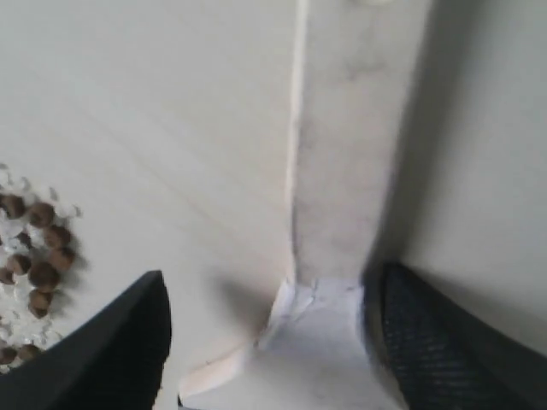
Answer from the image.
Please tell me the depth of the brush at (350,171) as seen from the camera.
Roughly 10.1 cm

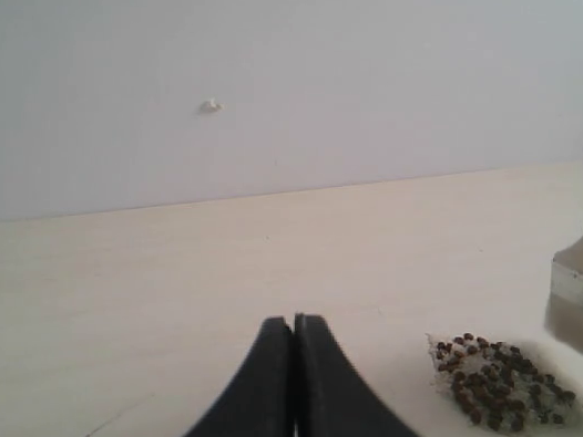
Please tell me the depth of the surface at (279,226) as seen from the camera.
Roughly 64.1 cm

